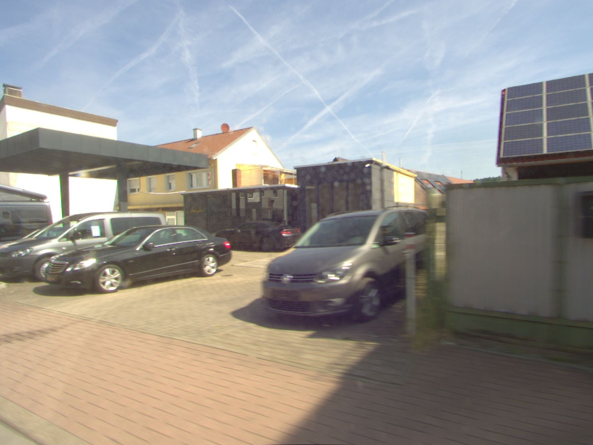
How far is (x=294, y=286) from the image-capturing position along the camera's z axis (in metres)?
5.16

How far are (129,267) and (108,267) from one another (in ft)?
1.50

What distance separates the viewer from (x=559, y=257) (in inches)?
133

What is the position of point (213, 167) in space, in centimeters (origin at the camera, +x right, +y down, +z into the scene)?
(-611, -393, 2717)

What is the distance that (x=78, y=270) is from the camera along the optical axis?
8.31 m

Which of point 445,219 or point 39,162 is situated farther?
point 39,162

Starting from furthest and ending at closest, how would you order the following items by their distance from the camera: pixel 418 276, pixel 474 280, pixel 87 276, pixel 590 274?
pixel 87 276 → pixel 418 276 → pixel 474 280 → pixel 590 274

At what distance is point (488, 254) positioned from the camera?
146 inches

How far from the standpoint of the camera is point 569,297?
3.33 metres

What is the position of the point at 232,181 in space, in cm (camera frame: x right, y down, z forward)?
(-445, -272, 2551)

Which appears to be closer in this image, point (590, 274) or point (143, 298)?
point (590, 274)

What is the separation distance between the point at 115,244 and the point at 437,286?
833 cm

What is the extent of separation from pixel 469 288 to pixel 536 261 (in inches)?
26.6

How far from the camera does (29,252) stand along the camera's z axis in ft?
32.9

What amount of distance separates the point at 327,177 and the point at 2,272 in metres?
13.8

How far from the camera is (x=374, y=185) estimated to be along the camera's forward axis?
19.9 metres

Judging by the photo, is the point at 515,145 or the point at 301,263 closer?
the point at 301,263

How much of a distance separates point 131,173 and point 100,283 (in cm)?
1464

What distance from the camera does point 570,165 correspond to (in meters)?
15.0

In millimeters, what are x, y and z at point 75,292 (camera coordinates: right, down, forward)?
(-5052, 1541, 8463)

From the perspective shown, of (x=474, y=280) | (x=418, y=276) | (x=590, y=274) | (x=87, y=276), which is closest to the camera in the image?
(x=590, y=274)

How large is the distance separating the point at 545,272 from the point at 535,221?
49 cm

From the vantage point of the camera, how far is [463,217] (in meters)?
3.81
